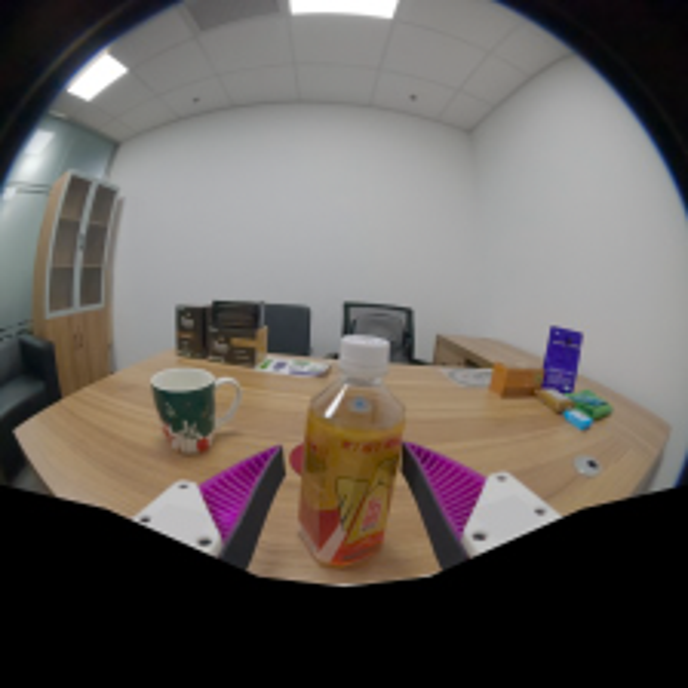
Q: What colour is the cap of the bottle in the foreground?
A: White
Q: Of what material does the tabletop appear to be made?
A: The tabletop appears to be made of wood or a wood-effect laminate.
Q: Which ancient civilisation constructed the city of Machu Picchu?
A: The Inca civilisation
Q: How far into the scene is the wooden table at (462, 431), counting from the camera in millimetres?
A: 411
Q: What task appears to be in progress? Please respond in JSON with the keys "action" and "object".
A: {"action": "positioning the gripper to grasp", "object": "drink container"}
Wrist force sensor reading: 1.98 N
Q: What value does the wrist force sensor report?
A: The wrist force sensor reports 1.98 N.
